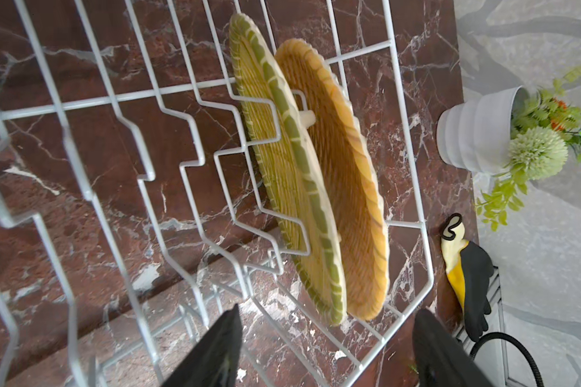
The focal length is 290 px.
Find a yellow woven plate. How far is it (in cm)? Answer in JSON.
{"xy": [347, 169], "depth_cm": 13.9}
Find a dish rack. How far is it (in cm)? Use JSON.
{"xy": [206, 302], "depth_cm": 24.0}
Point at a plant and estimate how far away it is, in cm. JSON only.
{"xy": [548, 124], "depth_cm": 39.3}
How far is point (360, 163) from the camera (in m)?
0.127
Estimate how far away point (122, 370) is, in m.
0.204
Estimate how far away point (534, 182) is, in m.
0.581
